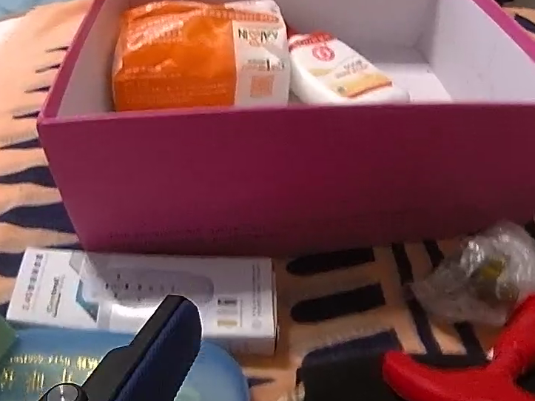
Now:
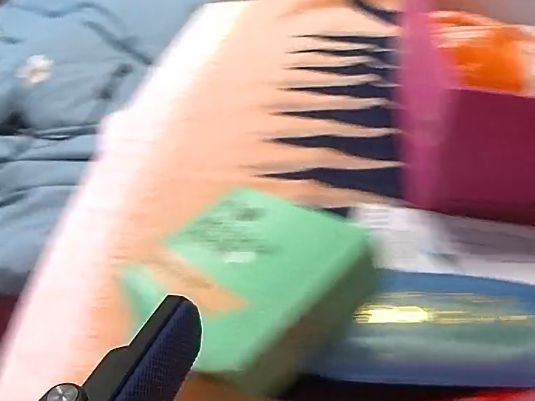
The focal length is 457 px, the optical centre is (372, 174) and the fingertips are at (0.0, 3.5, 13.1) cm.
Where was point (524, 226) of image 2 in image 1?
[203, 259]
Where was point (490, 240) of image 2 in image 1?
[151, 281]
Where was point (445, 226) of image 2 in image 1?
[96, 269]
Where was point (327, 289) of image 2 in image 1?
out of view
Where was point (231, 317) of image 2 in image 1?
out of view
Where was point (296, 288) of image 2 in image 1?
out of view
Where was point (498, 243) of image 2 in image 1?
[161, 283]
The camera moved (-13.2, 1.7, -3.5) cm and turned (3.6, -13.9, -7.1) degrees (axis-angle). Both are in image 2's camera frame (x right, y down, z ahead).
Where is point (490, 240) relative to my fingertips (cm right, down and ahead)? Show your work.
Match in image 1: (151, 281)
Lens distortion: too large to triangulate
Depth ≈ 25.3 cm
Right of the camera ≈ 6.7 cm
Down from the camera ≈ 3.8 cm
From the fingertips = (right, down, depth) - fingertips = (6.7, 3.8, 25.3) - (0.0, 3.5, 13.1) = (6.7, 0.3, 12.2) cm
Between the fingers? no
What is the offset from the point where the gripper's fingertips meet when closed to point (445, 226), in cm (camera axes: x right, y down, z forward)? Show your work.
Match in image 1: (96, 269)
Lens distortion: too large to triangulate
Depth ≈ 25.9 cm
Right of the camera = (x - centre x) × depth / focal length = (445 - 372) × 25.9 / 457 = 4.1 cm
Down from the camera = (y - centre y) × depth / focal length = (226 - 174) × 25.9 / 457 = 2.9 cm
From the fingertips = (right, down, depth) - fingertips = (4.1, 2.9, 25.9) - (0.0, 3.5, 13.1) = (4.1, -0.6, 12.8) cm
Between the fingers? no
